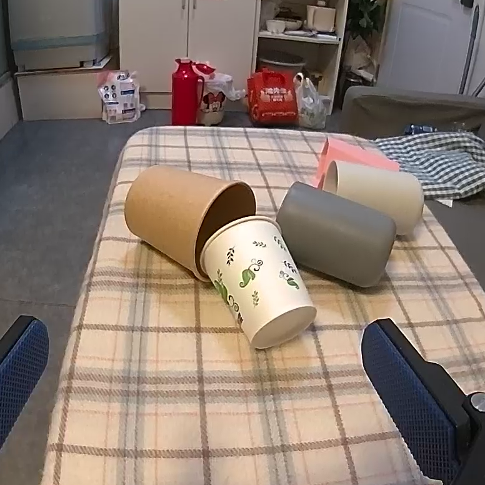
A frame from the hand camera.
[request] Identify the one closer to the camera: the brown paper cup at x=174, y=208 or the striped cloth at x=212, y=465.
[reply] striped cloth
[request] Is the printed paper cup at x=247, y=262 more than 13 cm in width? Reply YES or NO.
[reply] NO
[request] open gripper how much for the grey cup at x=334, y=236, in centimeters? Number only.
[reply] 6.7
